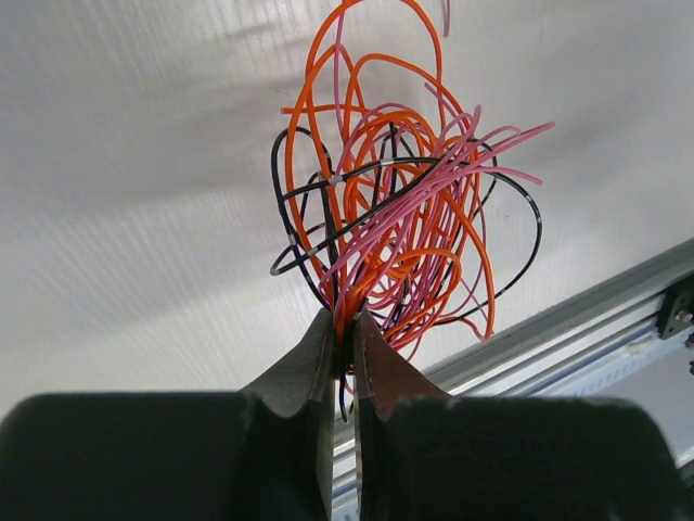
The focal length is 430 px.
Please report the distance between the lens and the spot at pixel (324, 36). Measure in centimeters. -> 16.4 cm
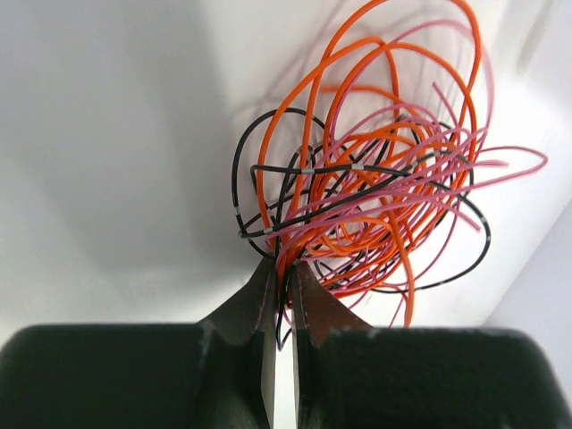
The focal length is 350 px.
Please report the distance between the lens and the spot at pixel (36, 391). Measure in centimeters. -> 3.0 cm
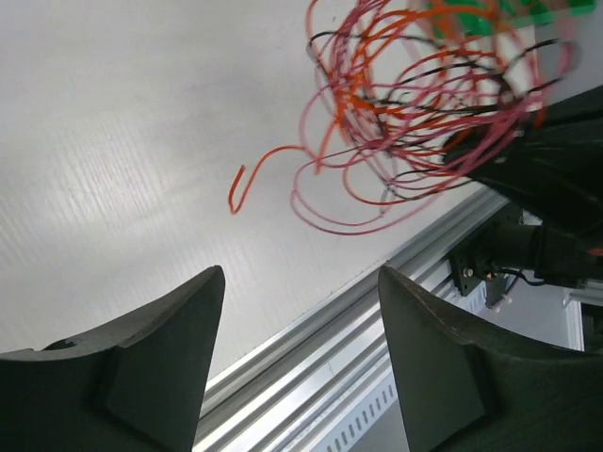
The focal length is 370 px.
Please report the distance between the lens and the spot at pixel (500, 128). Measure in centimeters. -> 16.4 cm
